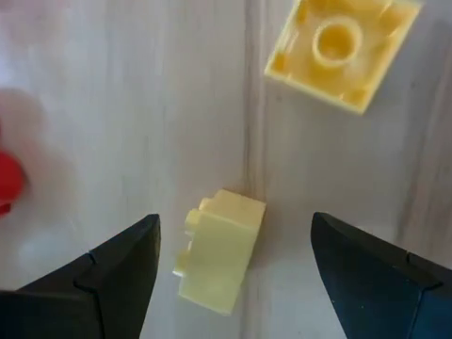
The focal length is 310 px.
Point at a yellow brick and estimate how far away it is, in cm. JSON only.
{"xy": [224, 222], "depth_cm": 10.0}
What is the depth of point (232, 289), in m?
0.10
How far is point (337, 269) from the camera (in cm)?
8.8
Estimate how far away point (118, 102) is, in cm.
13.0
